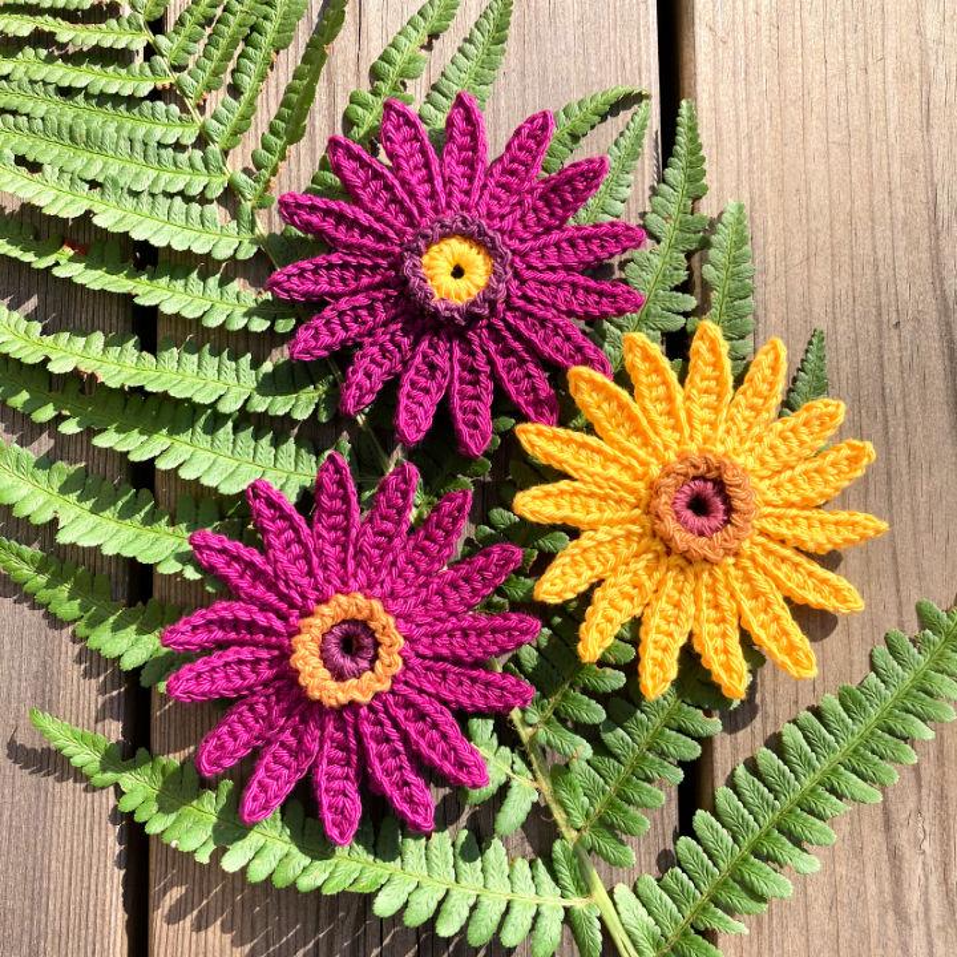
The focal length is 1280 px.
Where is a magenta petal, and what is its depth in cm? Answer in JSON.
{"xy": [335, 524], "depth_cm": 35.4}
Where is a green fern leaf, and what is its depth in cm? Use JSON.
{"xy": [670, 233], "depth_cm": 36.8}
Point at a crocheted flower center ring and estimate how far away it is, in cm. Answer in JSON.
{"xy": [347, 650], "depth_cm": 35.5}
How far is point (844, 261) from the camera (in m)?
0.381
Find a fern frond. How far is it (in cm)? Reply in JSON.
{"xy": [322, 865], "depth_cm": 34.9}
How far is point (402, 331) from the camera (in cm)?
36.2
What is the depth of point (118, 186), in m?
0.367
